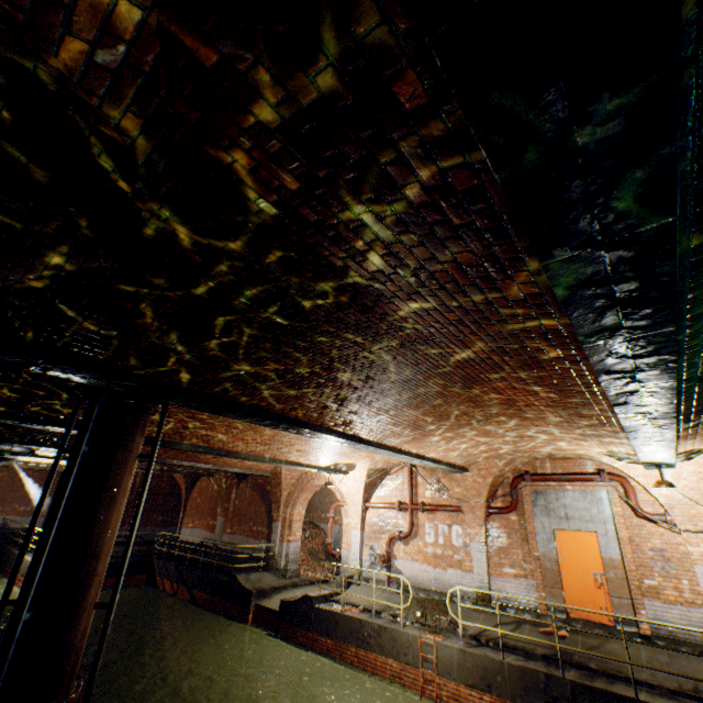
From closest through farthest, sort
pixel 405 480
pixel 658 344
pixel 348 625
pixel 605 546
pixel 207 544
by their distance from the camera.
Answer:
pixel 658 344 → pixel 605 546 → pixel 348 625 → pixel 405 480 → pixel 207 544

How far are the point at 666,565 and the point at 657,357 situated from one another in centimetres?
936

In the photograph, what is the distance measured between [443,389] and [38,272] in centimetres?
482

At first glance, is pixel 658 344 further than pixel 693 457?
No

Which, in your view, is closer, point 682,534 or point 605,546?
point 682,534

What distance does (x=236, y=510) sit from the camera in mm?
19750

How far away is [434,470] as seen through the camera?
1200 cm

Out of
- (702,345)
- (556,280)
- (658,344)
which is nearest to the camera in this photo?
(556,280)

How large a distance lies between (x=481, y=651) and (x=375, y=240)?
10.7m

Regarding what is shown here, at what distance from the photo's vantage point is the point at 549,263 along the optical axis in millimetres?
1876

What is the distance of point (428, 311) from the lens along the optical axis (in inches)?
122

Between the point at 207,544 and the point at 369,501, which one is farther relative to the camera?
the point at 207,544

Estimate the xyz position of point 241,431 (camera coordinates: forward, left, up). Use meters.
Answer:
(9.20, 2.89, -2.09)

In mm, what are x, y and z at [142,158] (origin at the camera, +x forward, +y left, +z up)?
(1887, 1123, 1035)

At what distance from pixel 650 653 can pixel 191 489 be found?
2326 centimetres

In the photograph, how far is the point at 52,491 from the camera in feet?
84.6

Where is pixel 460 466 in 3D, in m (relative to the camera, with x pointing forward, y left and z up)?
(10.91, -3.39, -3.56)

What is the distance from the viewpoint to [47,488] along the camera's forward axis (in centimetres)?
574

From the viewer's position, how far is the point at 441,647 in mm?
9055

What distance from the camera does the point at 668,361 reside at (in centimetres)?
293

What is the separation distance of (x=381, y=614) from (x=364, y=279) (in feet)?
40.0

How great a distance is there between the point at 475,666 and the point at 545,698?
1522 mm

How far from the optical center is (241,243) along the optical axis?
256cm
